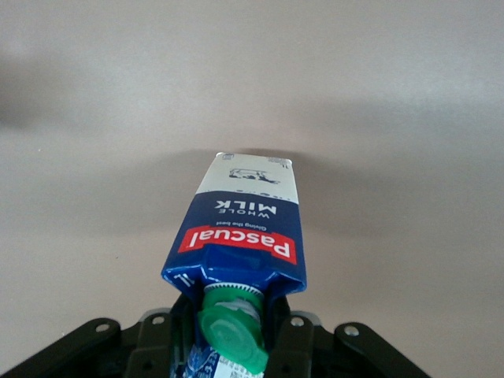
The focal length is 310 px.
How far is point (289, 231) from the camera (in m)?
0.162
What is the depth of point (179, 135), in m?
0.355
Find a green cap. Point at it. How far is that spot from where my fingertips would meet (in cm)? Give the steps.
Where the fingertips would meet: at (235, 307), depth ~ 16.4 cm
Green cap: at (231, 331), depth ~ 12.7 cm
Ahead = object depth - fingertip depth = 12.7 - 16.4 = -3.7 cm
Right of the fingertips ~ 0.1 cm
Down from the fingertips ~ -0.4 cm
Straight-line distance = sqrt(ahead**2 + right**2 + down**2) = sqrt((-3.7)**2 + 0.1**2 + (-0.4)**2) = 3.7 cm
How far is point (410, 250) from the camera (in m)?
0.397
